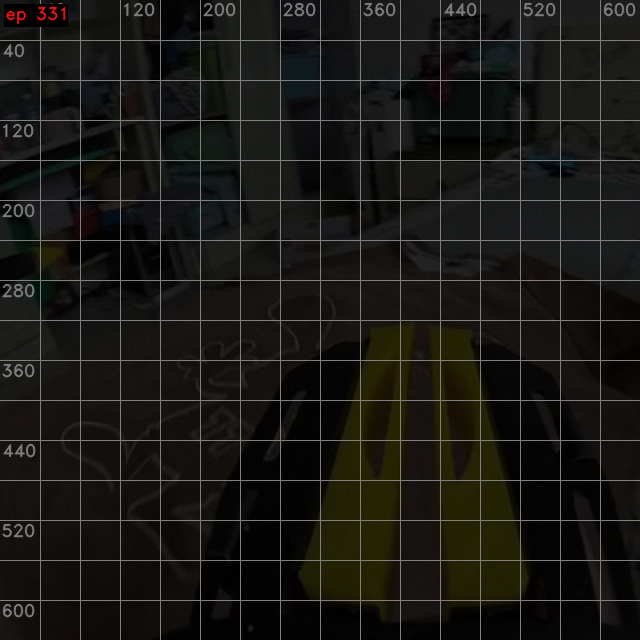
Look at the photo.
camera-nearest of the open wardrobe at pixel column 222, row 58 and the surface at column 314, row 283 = surface at column 314, row 283
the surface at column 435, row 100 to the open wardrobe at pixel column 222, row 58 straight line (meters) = 1.38
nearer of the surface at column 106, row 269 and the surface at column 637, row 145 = surface at column 637, row 145
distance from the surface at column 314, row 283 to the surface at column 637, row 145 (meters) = 1.74
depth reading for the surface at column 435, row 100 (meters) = 2.15
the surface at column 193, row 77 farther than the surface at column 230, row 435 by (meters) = 1.98
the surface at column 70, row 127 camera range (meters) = 2.07
